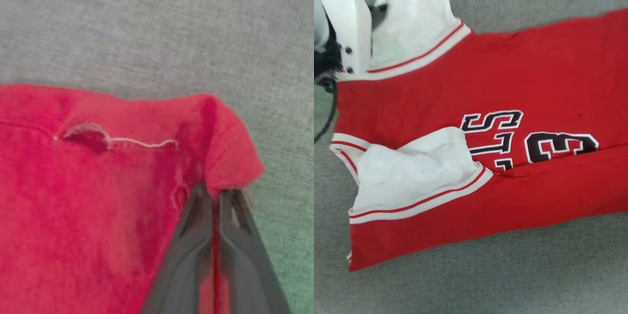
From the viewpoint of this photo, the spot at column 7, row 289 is 12.4 cm away.
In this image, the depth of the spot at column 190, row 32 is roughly 13.1 cm.
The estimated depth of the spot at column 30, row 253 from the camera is 12.5 cm.
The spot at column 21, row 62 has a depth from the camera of 13.9 cm.
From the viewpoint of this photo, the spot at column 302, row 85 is 12.2 cm away.
